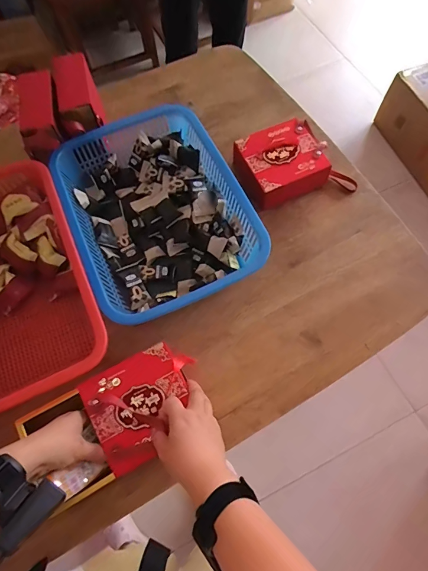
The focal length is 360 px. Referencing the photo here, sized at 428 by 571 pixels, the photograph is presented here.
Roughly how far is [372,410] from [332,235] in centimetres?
83.5

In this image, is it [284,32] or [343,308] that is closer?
[343,308]

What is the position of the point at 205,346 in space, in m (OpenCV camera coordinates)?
(-0.014, 0.101, 0.584)

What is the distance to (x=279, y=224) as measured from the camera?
2.173ft

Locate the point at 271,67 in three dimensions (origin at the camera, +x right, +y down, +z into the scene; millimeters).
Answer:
(299, -1145, 1861)

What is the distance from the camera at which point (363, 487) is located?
1.11 m

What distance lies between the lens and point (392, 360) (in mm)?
1291

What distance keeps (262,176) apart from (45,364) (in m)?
0.51

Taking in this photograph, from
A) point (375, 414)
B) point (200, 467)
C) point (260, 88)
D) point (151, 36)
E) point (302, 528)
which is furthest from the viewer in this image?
point (151, 36)

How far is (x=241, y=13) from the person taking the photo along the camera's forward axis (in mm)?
1500

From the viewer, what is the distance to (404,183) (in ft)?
5.44

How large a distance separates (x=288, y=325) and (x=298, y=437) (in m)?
0.75

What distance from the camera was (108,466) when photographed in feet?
1.55

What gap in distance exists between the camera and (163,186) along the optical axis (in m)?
0.65

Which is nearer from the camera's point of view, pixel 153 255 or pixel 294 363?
pixel 294 363

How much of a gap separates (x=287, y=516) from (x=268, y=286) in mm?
865

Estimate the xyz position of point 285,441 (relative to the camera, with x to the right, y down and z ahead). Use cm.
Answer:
(23.5, 51.5, 116.9)

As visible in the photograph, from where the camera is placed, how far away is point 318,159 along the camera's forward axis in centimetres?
64.6

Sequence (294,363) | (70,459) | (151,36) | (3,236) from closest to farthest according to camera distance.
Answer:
(70,459) < (294,363) < (3,236) < (151,36)

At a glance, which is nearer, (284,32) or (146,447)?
(146,447)

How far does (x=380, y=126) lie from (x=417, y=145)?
0.22 metres

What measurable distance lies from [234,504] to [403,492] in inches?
40.73

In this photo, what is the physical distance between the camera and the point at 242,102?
0.81 m
